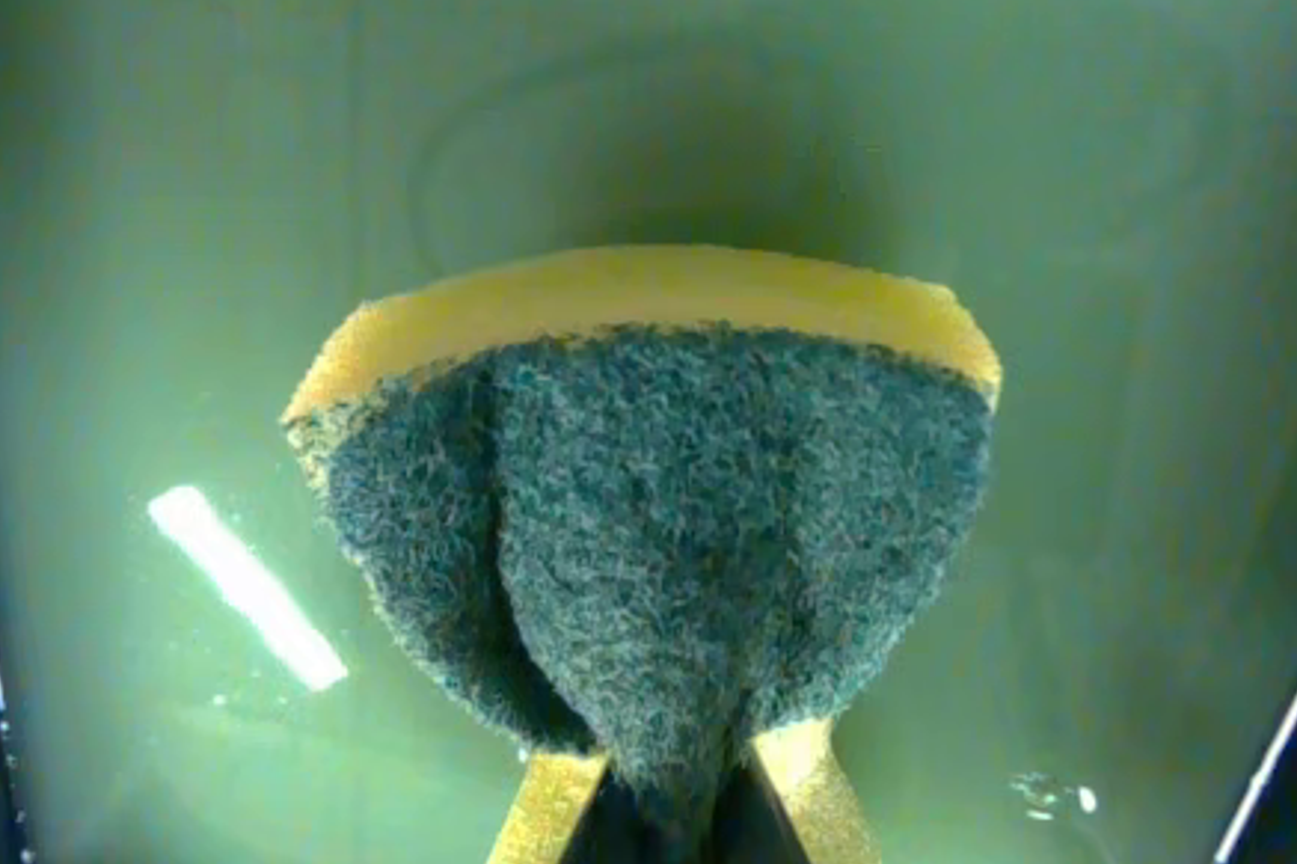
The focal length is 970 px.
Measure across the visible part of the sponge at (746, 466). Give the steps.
Actual size ≈ 6.3 cm
Opposite edges: (405, 651), (982, 340)
Size in the image = √((982 - 405)² + (651 - 340)²) = 655 px
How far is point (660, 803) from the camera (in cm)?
8.3
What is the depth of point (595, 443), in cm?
8.5
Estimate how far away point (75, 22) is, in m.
0.107
